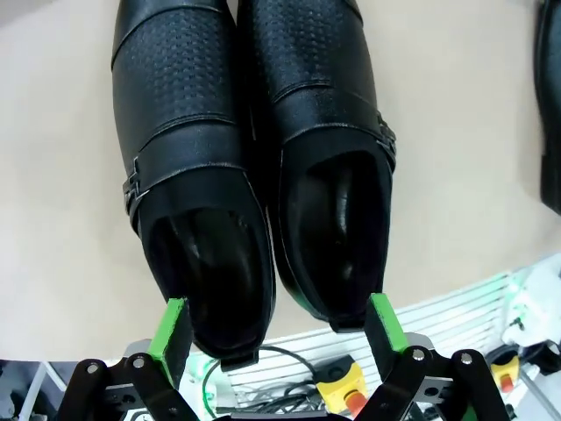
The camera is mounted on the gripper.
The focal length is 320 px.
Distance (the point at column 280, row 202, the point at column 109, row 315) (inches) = 9
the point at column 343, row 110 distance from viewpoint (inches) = 6
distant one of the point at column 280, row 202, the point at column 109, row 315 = point at column 109, row 315
